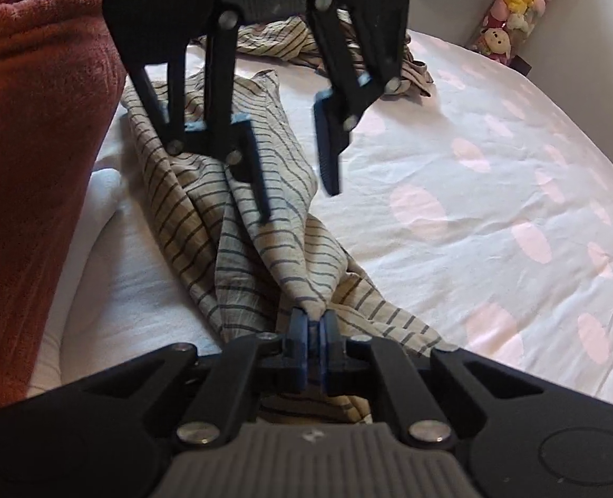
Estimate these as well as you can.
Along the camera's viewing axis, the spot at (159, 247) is 9.8 inches out.
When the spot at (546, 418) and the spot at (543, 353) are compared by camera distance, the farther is the spot at (543, 353).
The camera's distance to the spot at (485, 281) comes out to 13.1 inches.
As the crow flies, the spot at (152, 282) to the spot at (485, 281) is 10.6 inches.
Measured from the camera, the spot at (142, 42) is 4.9 inches away.
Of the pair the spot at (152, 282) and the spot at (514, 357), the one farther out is the spot at (514, 357).
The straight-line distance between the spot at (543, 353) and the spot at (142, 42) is 14.3 inches.
